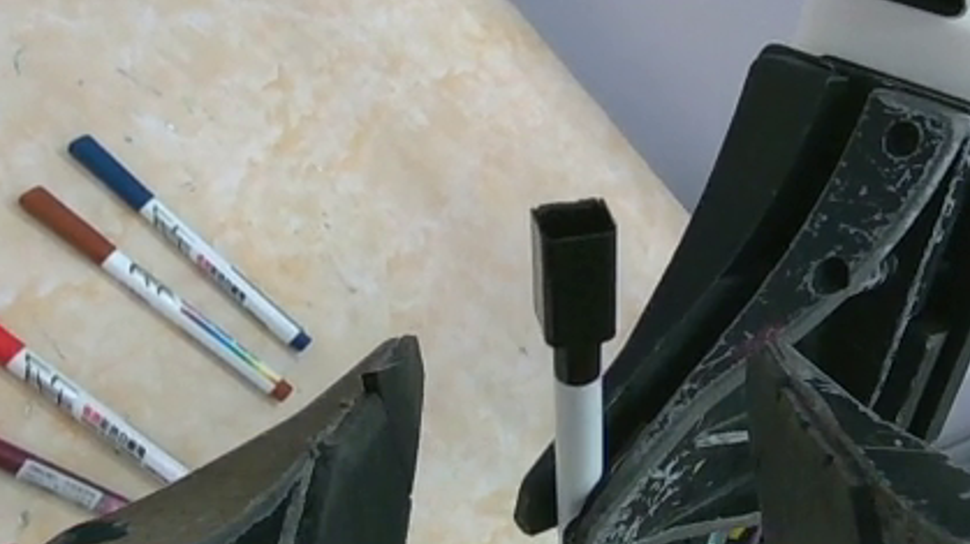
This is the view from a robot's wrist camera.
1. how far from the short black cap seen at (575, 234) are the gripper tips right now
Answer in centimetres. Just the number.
2.1
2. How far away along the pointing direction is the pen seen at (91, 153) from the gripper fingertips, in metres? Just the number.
0.214
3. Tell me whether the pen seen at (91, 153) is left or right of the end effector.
left
